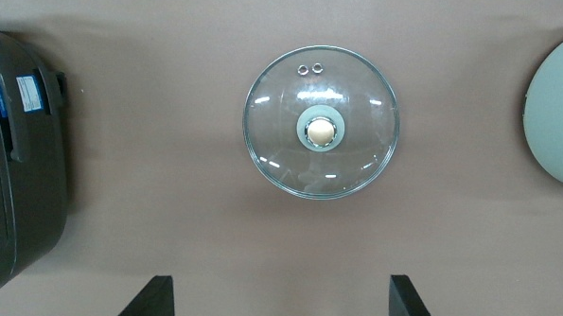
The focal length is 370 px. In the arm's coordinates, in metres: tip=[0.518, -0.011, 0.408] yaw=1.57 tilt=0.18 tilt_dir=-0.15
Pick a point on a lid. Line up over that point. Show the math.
Lid: pixel (323, 116)
Spot straight below the gripper: (305, 120)
Offset right in the picture ≈ 0.026 m
Offset up in the picture ≈ 0.005 m
Picture right, in the arm's axes = (cos(yaw), sin(yaw)) = (cos(1.57), sin(1.57)) = (0.001, 1.000)
Picture up, in the arm's axes = (-sin(yaw), cos(yaw)) = (-1.000, 0.001)
Move = offset right × picture right + offset up × picture up = 0.026 × (0.001, 1.000) + 0.005 × (-1.000, 0.001) = (-0.005, 0.026) m
Goal = tip + move = (0.518, -0.011) + (-0.005, 0.026) = (0.513, 0.015) m
Length of the move = √((-0.005)² + 0.026²) = 0.026 m
Lined up before the move (within 0.02 m)? 0.026 ≥ 0.02, so no
